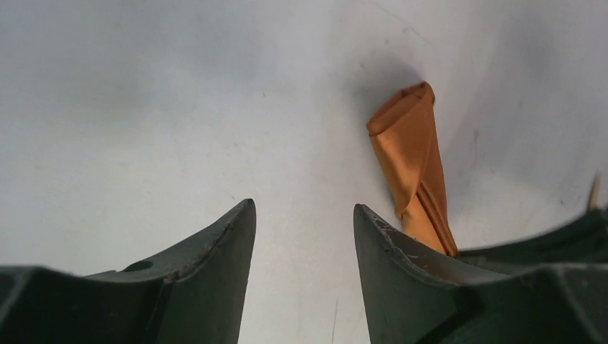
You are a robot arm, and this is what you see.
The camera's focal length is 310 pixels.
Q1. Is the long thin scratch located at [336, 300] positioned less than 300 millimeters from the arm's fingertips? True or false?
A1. True

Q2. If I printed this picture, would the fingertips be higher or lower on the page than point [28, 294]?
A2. The fingertips are higher in the picture.

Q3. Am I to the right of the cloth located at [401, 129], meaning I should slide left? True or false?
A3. False

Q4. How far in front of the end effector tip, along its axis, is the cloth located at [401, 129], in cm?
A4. It's 8.8 centimeters.

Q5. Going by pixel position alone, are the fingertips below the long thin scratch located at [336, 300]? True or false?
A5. False.

